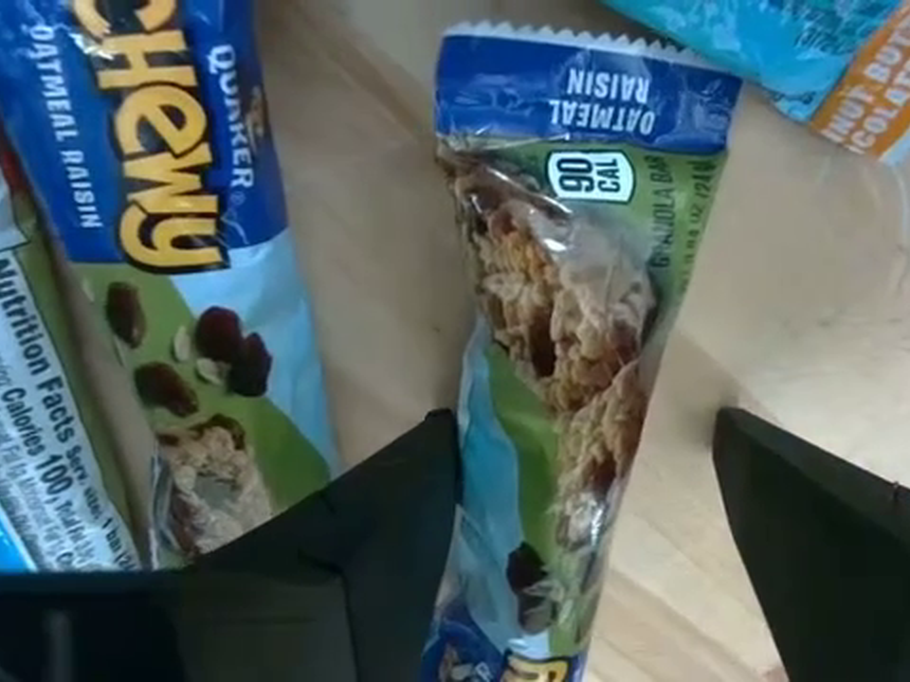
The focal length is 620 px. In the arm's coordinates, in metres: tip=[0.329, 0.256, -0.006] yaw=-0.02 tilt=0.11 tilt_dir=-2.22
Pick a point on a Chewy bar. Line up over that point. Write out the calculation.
Chewy bar: at (169, 285)
Where the gripper would land: (601, 442)
Gap right in the picture ~ -0.055 m
Gap up in the picture ~ 0.037 m
Picture right, in the arm's axes = (cos(yaw), sin(yaw)) = (cos(-0.02), sin(-0.02)) = (1.000, -0.020)
Picture up, in the arm's axes = (-sin(yaw), cos(yaw)) = (0.020, 1.000)
Move = gap right * picture right + gap up * picture up = -0.055 * (1.000, -0.020) + 0.037 * (0.020, 1.000) = (-0.054, 0.038) m
New position = tip + move = (0.329, 0.256) + (-0.054, 0.038) = (0.275, 0.294) m
Distance to move = sqrt((-0.054)**2 + 0.038**2) = 0.066 m
Lined up before the move (within 0.02 m)? 0.066 >= 0.02, so no
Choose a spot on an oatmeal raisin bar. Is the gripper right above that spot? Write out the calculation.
Oatmeal raisin bar: at (565, 360)
Where the gripper would land: (601, 442)
Gap right in the picture ~ -0.006 m
Gap up in the picture ~ 0.027 m
Picture right, in the arm's axes = (cos(yaw), sin(yaw)) = (cos(-0.02), sin(-0.02)) = (1.000, -0.020)
Picture up, in the arm's axes = (-sin(yaw), cos(yaw)) = (0.020, 1.000)
Move = gap right * picture right + gap up * picture up = -0.006 * (1.000, -0.020) + 0.027 * (0.020, 1.000) = (-0.005, 0.027) m
New position = tip + move = (0.329, 0.256) + (-0.005, 0.027) = (0.324, 0.283) m
Distance to move = sqrt((-0.005)**2 + 0.027**2) = 0.027 m
Lined up (within 0.02 m)? 0.027 >= 0.02, so no
